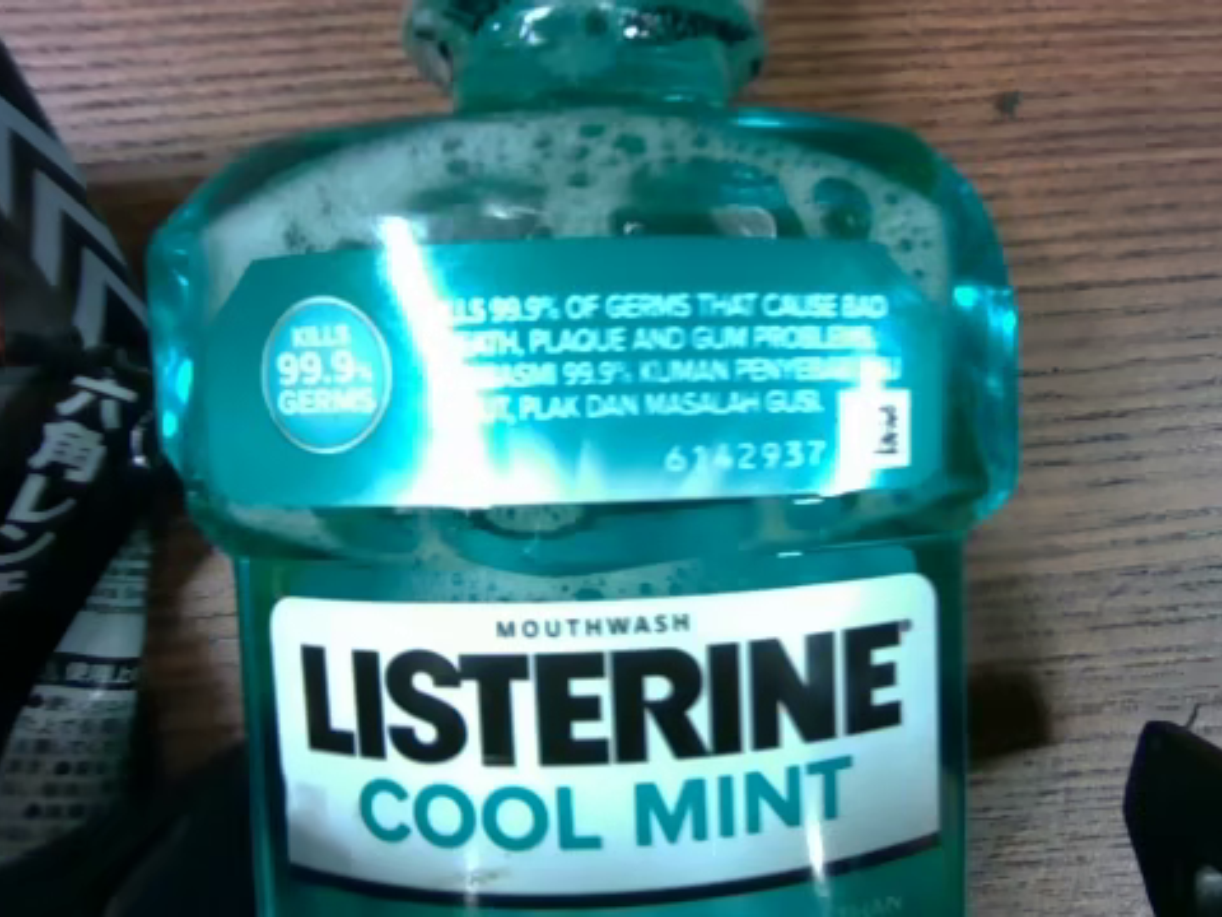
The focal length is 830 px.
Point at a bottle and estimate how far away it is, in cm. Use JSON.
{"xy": [581, 329], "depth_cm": 6.1}
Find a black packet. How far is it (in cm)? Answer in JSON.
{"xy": [39, 469], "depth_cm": 8.0}
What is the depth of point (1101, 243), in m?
0.103
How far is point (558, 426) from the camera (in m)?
0.061
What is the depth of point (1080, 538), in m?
0.105
